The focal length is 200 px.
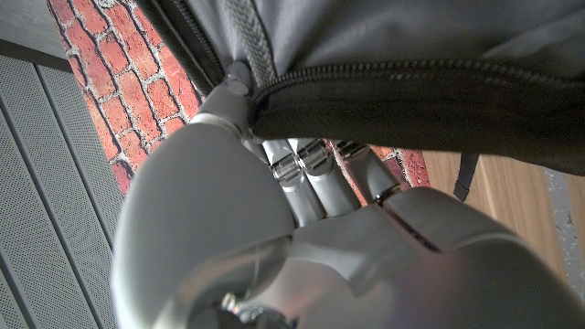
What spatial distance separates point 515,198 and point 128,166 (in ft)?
2.700

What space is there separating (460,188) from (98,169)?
1.682 meters

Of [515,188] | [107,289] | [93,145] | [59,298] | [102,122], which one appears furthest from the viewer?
[93,145]

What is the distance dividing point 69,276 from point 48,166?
49.9cm

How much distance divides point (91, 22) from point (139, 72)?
0.159 m

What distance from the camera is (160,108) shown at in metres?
0.549

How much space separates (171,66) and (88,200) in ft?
3.539

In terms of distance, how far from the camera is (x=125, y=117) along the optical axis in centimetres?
55.8

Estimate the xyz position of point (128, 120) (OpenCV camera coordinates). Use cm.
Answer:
(-43.7, -12.5, 55.8)

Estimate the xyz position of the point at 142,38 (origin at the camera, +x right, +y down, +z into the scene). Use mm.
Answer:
(-375, -309, 523)

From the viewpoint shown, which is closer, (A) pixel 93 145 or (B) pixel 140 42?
(B) pixel 140 42

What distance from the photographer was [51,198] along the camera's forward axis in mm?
976

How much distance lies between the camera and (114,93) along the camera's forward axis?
55.4 cm

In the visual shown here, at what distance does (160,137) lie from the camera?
56.1cm

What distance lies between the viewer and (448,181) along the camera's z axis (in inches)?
16.81

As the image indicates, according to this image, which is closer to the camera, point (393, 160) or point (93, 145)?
point (393, 160)

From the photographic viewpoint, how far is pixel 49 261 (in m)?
0.914

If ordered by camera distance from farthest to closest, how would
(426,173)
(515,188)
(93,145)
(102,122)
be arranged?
1. (93,145)
2. (102,122)
3. (426,173)
4. (515,188)

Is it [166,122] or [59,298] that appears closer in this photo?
[166,122]

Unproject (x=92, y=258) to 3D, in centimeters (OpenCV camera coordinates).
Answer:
(-102.6, 42.7, 107.0)

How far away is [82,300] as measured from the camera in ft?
3.242

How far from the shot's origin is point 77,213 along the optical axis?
1.058 metres

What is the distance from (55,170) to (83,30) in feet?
2.835
